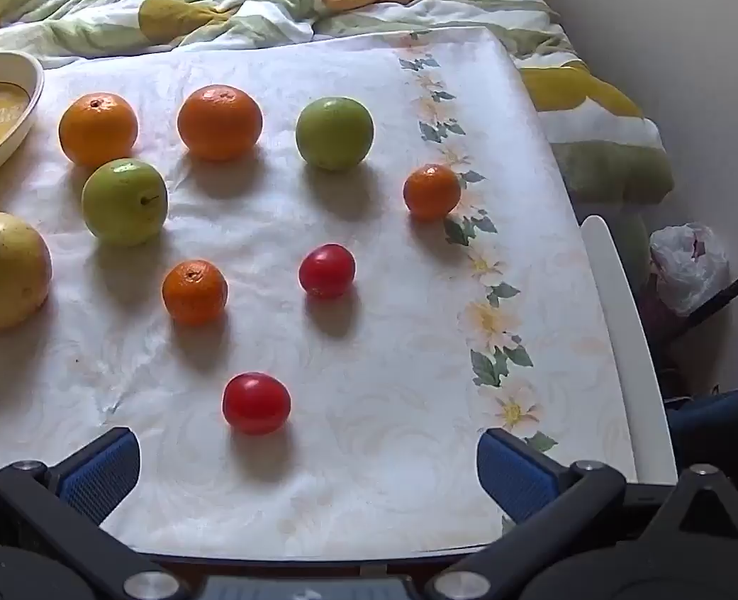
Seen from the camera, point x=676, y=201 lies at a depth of 32.5 inches.
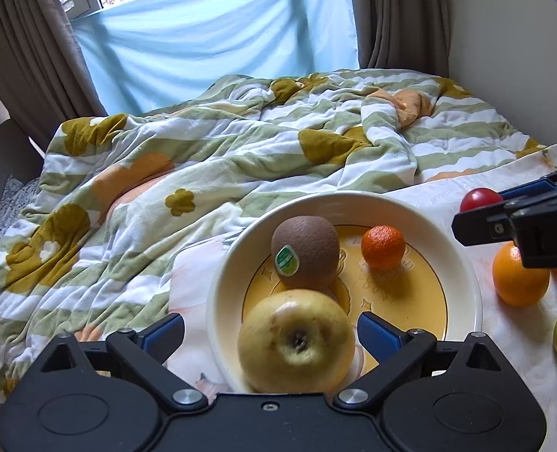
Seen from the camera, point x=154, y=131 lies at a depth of 26.5 inches.
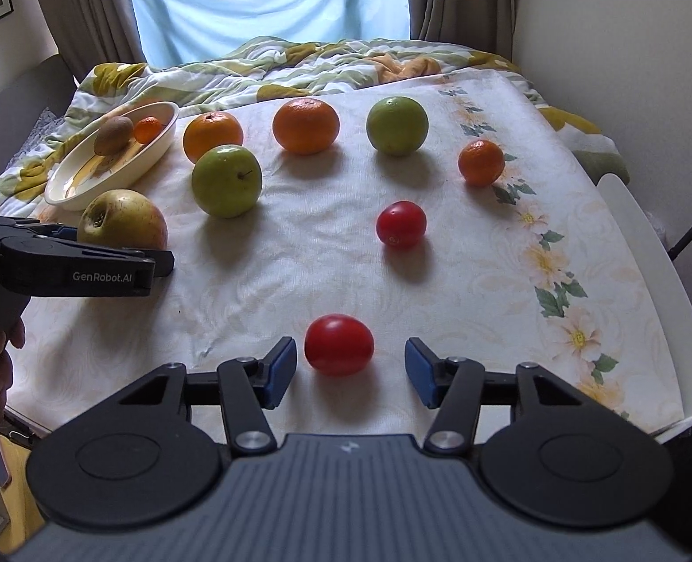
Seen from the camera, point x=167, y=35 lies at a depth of 43.5 inches.
